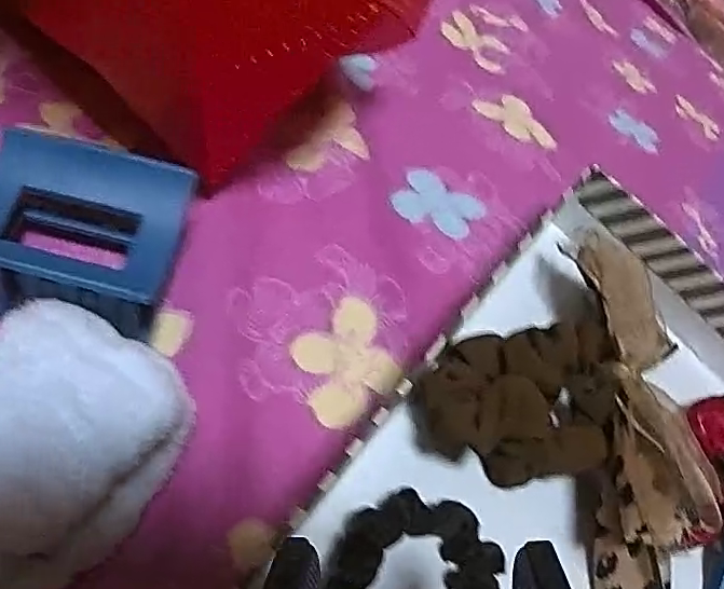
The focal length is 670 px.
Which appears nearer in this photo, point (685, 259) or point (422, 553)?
point (422, 553)

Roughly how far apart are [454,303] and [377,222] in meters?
0.040

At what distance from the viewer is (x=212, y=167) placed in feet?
0.657

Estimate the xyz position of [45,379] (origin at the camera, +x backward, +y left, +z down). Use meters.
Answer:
(-0.132, 0.068, 0.016)

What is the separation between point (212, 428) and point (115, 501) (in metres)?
0.040

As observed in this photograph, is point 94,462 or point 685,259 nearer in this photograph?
point 94,462

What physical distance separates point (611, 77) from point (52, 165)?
374 millimetres

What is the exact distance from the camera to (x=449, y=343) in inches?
7.48

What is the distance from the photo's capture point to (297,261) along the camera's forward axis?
21.6 centimetres

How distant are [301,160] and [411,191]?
1.82 inches

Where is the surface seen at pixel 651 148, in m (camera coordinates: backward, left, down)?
(-0.381, -0.177, -0.097)

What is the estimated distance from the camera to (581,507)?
7.78 inches

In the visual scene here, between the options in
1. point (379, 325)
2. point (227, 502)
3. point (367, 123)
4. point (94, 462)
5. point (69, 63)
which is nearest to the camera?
point (94, 462)

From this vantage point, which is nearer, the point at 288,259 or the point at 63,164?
the point at 63,164

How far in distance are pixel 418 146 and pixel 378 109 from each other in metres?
0.025

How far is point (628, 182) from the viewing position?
340mm

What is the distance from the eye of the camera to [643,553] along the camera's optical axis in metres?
0.173

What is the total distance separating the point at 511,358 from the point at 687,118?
1.164ft

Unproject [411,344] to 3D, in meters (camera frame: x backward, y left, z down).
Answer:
(-0.214, -0.016, 0.016)

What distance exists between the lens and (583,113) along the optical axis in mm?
366

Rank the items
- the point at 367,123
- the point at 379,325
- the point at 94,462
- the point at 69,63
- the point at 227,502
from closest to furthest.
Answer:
the point at 94,462 < the point at 227,502 < the point at 379,325 < the point at 69,63 < the point at 367,123

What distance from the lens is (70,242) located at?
0.619 feet

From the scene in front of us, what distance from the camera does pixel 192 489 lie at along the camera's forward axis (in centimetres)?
16.0
